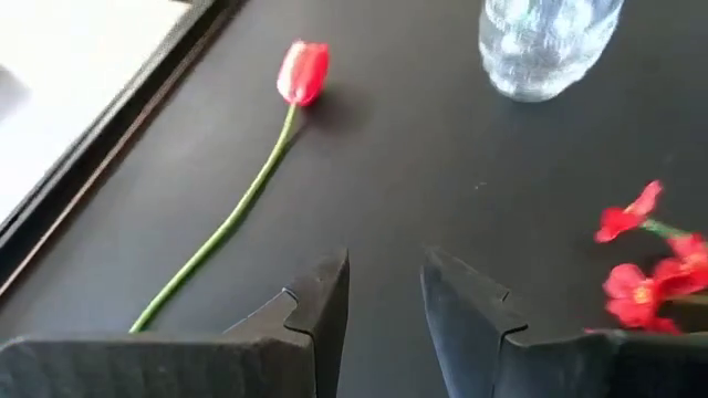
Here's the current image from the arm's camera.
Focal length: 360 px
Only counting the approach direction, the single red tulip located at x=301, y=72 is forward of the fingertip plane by 17 cm.
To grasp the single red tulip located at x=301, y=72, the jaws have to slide left.
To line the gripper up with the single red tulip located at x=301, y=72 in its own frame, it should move 5 cm to the left and 6 cm up.
